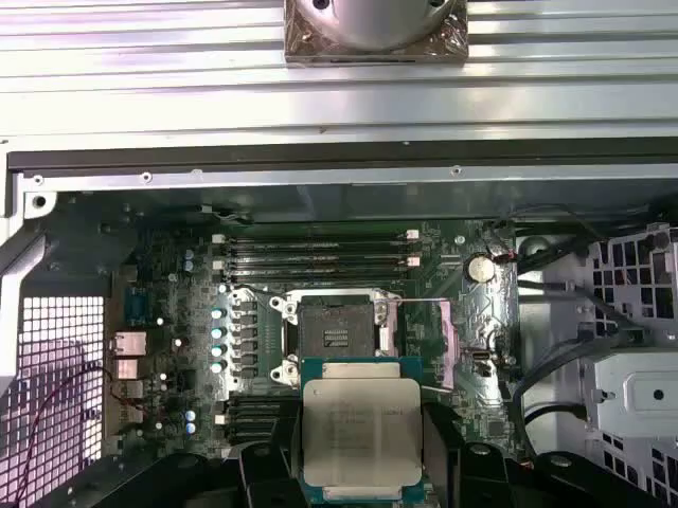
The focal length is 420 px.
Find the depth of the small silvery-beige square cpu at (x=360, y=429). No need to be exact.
roughly 6 in
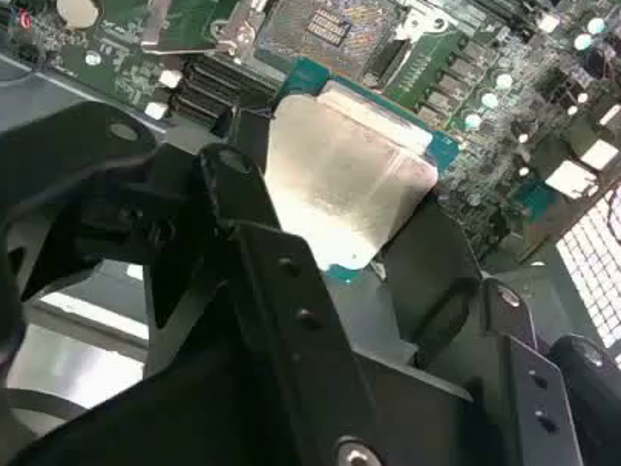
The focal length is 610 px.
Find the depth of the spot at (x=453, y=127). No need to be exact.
roughly 13 in
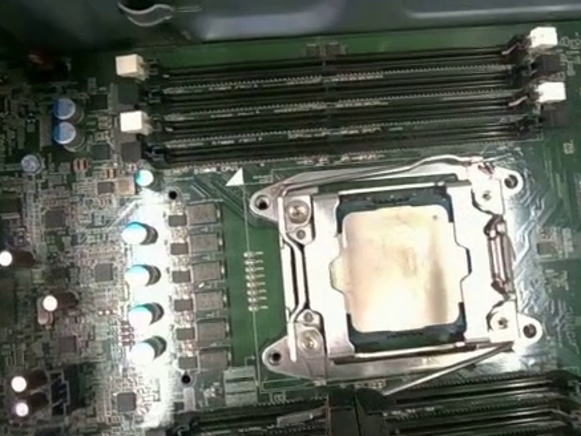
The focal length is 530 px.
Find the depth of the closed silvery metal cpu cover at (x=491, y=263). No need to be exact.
roughly 7 in
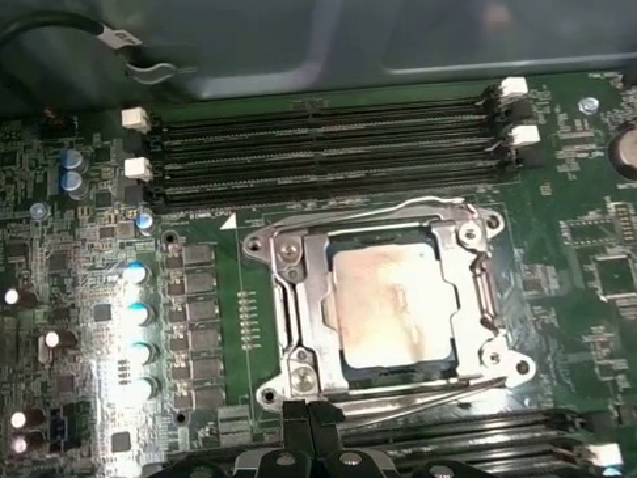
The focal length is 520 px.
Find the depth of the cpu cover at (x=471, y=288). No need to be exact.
roughly 8 in
